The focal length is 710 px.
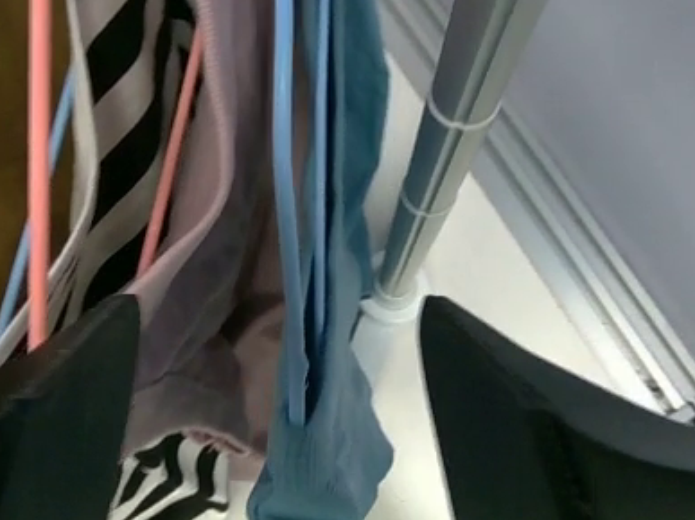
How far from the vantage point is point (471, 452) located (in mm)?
117

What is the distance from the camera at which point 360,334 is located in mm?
523

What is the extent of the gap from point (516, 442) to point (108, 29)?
216 mm

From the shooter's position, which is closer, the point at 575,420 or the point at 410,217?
the point at 575,420

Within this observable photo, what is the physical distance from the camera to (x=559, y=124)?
563mm

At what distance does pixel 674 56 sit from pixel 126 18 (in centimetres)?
31.6

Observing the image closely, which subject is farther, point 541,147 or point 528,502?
point 541,147

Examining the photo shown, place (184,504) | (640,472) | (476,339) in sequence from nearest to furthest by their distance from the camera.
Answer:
(640,472)
(476,339)
(184,504)

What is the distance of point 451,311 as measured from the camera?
13.5 cm

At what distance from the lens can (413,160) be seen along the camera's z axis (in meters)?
0.26

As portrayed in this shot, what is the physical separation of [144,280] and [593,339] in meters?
0.43

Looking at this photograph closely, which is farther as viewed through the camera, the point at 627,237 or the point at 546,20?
the point at 627,237

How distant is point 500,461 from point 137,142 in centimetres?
22.5

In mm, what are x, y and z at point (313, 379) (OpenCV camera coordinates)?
(-9, 29, 175)

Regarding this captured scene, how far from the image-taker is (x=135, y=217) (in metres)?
0.30

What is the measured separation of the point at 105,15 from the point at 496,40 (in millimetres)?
150

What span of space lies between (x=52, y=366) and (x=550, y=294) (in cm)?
49.7

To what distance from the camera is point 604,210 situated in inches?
22.50

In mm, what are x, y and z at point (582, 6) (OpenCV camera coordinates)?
(152, -165, 461)

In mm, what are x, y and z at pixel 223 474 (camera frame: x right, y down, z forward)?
(-82, 142, 466)

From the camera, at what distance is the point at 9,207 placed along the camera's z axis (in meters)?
0.32

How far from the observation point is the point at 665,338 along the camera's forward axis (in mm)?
562

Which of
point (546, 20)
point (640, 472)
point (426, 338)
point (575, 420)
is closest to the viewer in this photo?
point (640, 472)
